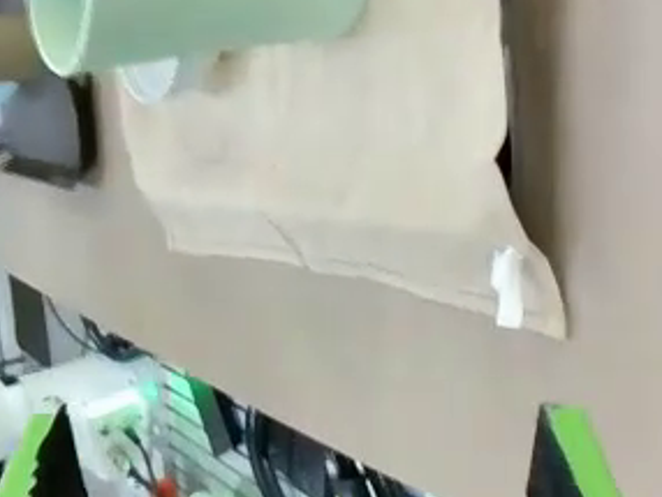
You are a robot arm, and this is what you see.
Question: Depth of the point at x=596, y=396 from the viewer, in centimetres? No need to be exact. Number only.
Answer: 36

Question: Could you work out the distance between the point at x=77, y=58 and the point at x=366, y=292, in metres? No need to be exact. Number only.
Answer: 0.22

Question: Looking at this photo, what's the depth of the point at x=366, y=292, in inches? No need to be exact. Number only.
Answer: 19

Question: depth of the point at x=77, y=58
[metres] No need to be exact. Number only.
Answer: 0.34

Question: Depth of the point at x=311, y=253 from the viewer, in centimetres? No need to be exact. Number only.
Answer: 51

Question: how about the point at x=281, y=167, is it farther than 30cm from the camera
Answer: Yes

